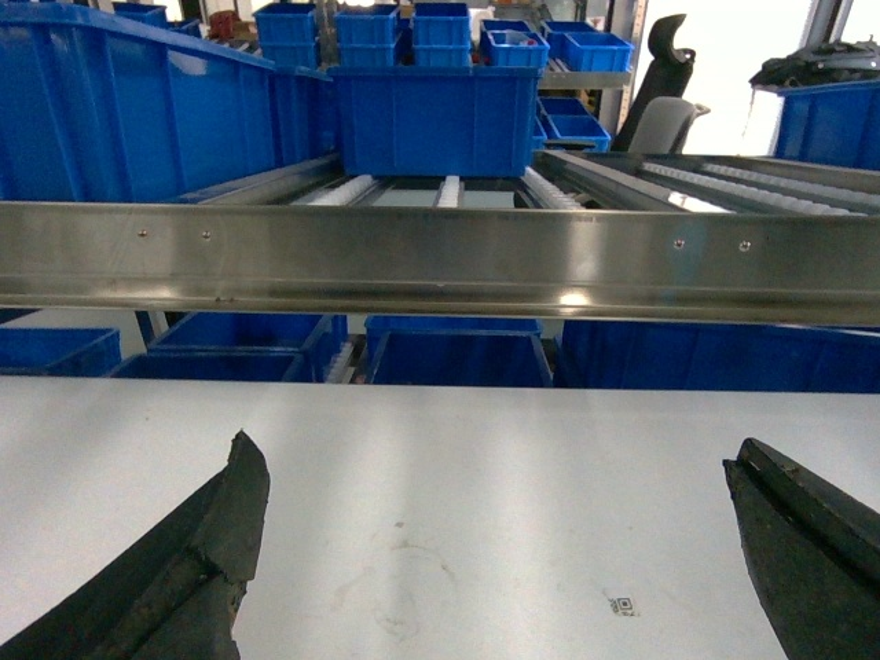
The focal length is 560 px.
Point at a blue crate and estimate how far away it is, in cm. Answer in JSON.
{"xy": [477, 109], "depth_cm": 90.8}
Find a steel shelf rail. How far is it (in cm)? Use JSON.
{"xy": [774, 267], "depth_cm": 49.7}
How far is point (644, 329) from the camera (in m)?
0.83
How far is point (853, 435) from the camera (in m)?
0.52
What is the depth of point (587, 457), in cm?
47.7
